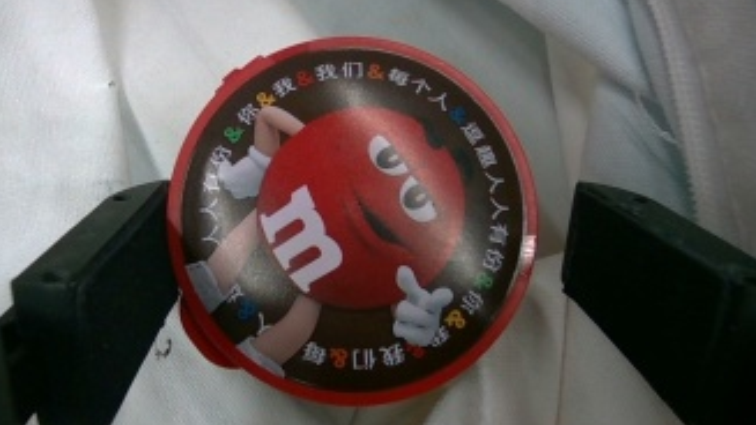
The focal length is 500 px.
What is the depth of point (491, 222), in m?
0.085
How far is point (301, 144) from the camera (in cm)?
8.6
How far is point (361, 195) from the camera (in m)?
0.084
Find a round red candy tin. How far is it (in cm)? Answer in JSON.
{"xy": [354, 202], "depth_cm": 8.4}
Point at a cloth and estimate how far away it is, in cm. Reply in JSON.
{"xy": [31, 81], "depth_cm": 15.4}
